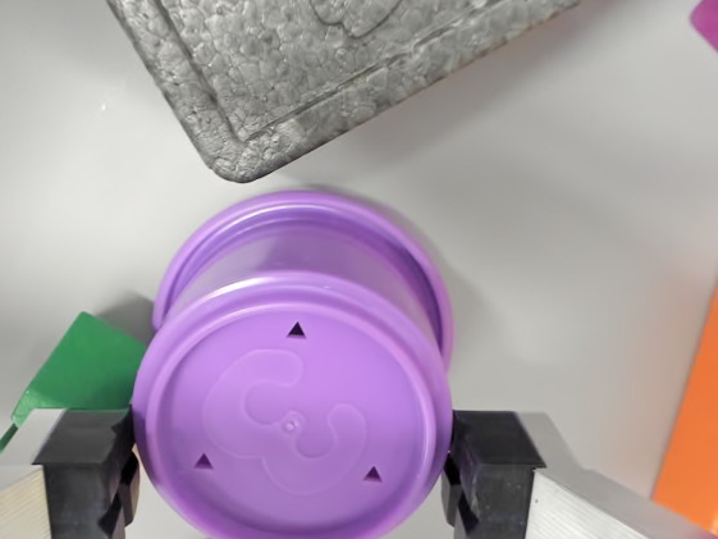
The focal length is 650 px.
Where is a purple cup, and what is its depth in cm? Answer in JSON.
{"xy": [292, 397], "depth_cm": 10.4}
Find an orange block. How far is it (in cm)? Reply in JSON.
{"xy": [687, 479], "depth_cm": 13.9}
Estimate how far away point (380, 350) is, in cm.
10.0
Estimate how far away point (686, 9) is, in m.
0.12
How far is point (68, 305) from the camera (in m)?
0.13
